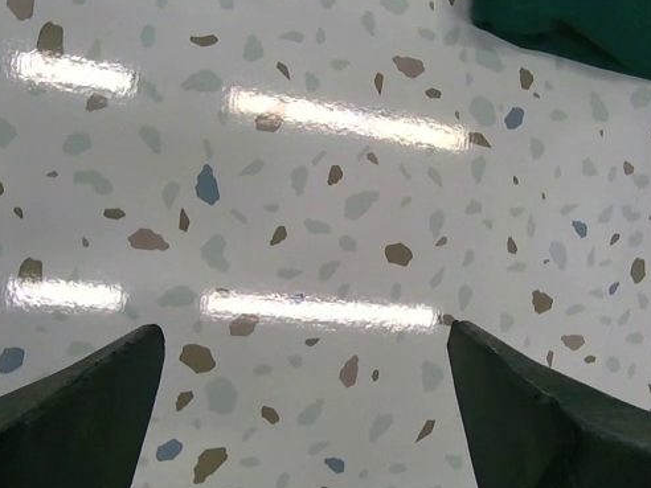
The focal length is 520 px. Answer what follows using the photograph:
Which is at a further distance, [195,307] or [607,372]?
[607,372]

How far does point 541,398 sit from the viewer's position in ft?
0.285

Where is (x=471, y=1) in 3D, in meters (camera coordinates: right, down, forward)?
(0.090, -0.149, 0.313)

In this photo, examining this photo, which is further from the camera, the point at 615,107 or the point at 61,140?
the point at 615,107

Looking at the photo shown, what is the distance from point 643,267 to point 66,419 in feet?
1.323

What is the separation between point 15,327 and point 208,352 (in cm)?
10.1

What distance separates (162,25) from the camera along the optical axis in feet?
0.886

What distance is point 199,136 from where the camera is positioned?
283 millimetres

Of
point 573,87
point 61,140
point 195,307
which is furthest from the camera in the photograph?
point 573,87

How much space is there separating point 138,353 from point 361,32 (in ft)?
0.774

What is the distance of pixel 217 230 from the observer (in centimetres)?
29.2

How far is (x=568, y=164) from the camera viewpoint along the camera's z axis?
0.348 metres

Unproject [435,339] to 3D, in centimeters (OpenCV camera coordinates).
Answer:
(7.3, 6.3, 33.9)

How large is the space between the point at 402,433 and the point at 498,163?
0.621 feet

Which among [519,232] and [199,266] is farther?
[519,232]

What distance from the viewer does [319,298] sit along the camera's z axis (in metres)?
0.314

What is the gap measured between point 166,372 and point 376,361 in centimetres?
12.8

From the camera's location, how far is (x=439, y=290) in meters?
0.335

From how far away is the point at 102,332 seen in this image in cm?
28.3

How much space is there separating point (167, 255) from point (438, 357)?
0.608 ft

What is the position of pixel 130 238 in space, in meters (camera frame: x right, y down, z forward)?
(-0.106, -0.003, 0.281)

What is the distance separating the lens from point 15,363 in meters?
0.274

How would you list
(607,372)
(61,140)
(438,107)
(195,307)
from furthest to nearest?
1. (607,372)
2. (438,107)
3. (195,307)
4. (61,140)
